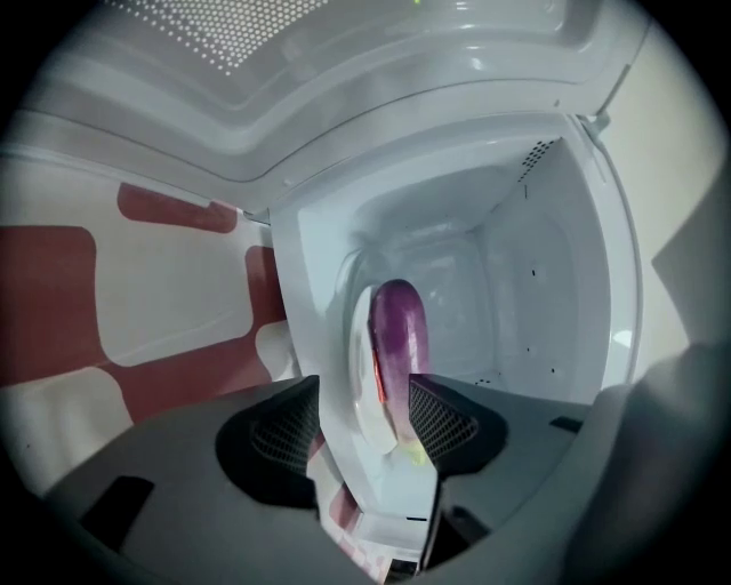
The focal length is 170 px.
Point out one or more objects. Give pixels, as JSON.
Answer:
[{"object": "cavity walls", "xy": [537, 297]}]

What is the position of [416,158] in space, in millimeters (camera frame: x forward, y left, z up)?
(80, -28, 75)

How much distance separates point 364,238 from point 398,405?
0.611 ft

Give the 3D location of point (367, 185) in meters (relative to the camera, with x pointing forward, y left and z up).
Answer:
(0.097, -0.001, 0.067)

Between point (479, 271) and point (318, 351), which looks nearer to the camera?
point (318, 351)

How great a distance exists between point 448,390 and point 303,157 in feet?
0.428

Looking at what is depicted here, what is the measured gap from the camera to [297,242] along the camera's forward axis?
111mm

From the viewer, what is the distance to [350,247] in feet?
0.567

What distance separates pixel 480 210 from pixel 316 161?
21.1 centimetres

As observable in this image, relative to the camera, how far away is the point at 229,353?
0.305 feet

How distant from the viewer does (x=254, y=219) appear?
118 mm

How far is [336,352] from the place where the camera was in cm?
12.5

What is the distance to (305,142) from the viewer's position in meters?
0.062

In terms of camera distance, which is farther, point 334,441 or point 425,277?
point 425,277

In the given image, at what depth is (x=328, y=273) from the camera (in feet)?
0.437

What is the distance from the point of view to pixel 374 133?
0.063 metres

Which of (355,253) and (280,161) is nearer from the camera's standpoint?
(280,161)

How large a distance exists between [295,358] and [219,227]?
0.123 metres
